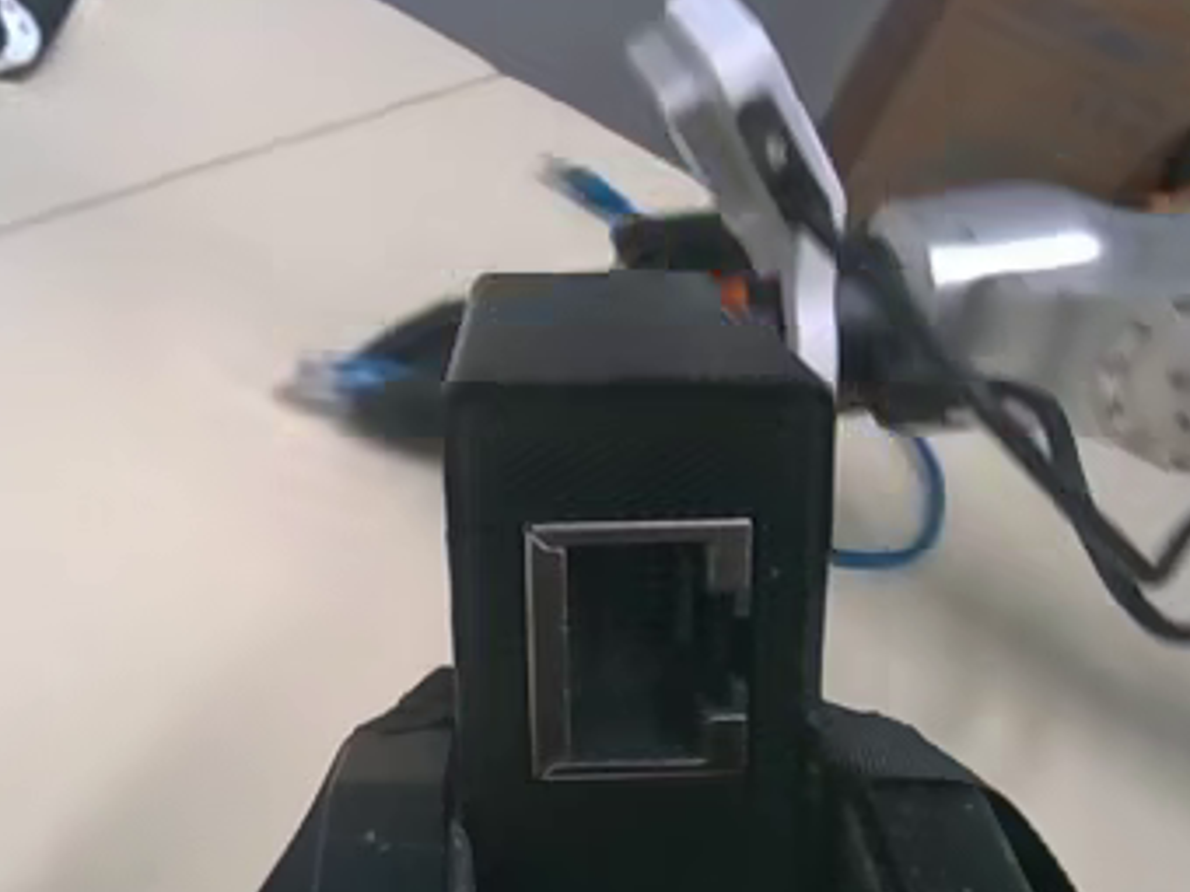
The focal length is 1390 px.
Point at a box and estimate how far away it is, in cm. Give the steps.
Position in the image: (631, 816)
Endpoints: (446, 783), (813, 783)
Span in the image = 813 - 446 = 367 px
Real span ≈ 2.0 cm
Depth = focal length × real span / span in the image = 1390 × 2.0 / 367 = 7.6 cm
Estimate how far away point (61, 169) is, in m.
0.398
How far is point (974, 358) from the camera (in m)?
0.354
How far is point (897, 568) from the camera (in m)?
0.419
